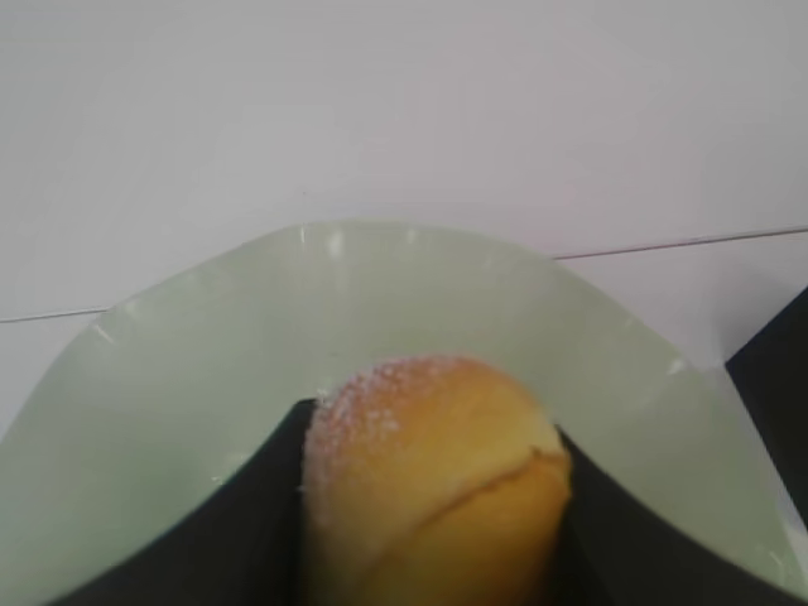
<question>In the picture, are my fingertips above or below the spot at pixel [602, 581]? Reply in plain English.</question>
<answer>In the picture, the fingertips are above the spot at pixel [602, 581].</answer>
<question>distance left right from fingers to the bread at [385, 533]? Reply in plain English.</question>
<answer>The lateral move that lines the hand up with the bread is 0.005 metres to the left.</answer>
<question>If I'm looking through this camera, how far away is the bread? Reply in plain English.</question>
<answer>The bread has a depth from the camera of 0.079 metres.</answer>
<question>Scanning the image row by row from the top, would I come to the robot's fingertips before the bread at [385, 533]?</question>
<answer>Yes.</answer>
